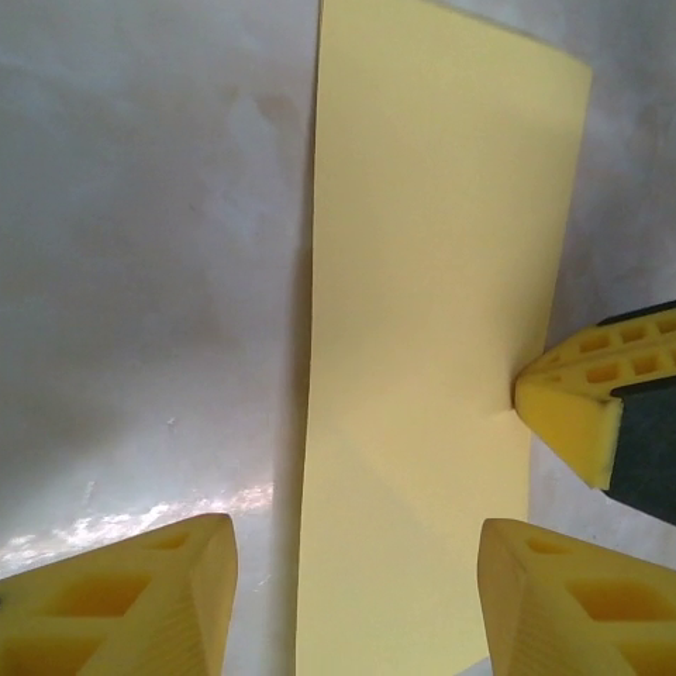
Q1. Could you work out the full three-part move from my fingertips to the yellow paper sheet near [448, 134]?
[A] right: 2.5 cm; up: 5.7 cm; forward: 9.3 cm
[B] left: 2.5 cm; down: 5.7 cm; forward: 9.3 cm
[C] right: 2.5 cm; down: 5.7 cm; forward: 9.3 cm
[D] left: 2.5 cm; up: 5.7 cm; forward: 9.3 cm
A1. [A] right: 2.5 cm; up: 5.7 cm; forward: 9.3 cm

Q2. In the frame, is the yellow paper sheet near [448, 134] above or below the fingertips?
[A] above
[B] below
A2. [A] above

